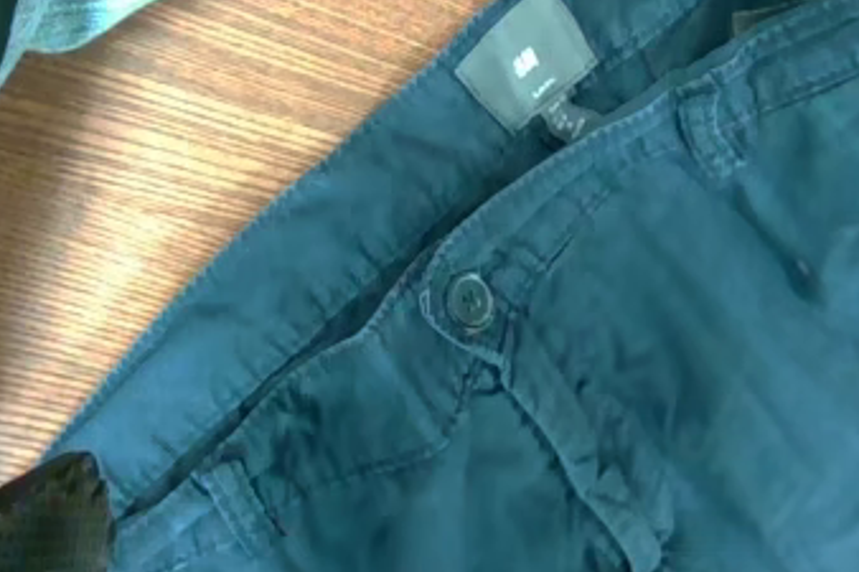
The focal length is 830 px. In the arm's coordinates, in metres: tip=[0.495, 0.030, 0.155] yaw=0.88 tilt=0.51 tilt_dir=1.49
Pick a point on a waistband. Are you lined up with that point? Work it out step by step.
Waistband: pixel (278, 291)
Going straight down, the gripper lands at: (281, 230)
Offset right in the image ≈ -0.002 m
Offset up in the image ≈ -0.018 m
Image right, in the arm's axes = (cos(yaw), sin(yaw)) = (cos(0.88), sin(0.88)) = (0.637, 0.771)
Image up, in the arm's axes = (-sin(yaw), cos(yaw)) = (-0.771, 0.637)
Move = offset right · image right + offset up · image up = -0.002 · (0.637, 0.771) + (-0.018) · (-0.771, 0.637) = (0.013, -0.013) m
Goal = tip + move = (0.495, 0.030) + (0.013, -0.013) = (0.508, 0.017) m
Distance to move = √(0.013² + (-0.013)²) = 0.018 m
Lined up (within 0.02 m)? 0.018 < 0.02, so yes
